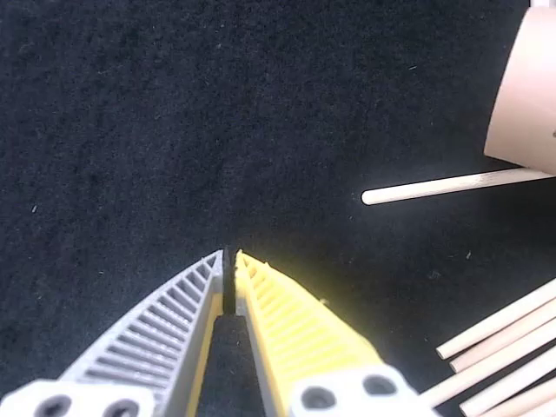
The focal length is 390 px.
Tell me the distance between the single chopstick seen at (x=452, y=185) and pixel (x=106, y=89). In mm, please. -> 156
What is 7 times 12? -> 7 times 12 is 84.
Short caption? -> Gripper near pale sticks on black cloth
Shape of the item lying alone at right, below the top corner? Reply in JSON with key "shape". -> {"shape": "long thin rod with a rounded end"}
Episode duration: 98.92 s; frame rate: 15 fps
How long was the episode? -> The episode lasted 98.92 s.
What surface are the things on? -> Black cloth
